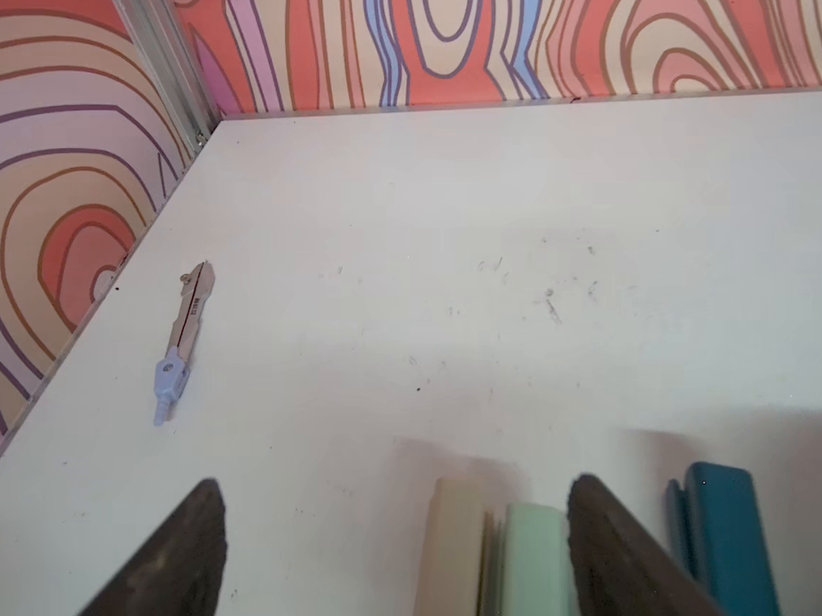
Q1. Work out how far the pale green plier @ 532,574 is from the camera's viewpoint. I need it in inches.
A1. about 6.5 in

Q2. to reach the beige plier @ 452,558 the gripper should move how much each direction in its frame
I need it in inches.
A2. 0.9 in right, 3.4 in down, 1.7 in forward

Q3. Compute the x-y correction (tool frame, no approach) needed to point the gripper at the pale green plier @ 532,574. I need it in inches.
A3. 2.0 in right, 3.2 in down

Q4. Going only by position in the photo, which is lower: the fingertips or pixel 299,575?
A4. pixel 299,575

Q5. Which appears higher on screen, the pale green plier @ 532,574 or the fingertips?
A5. the fingertips

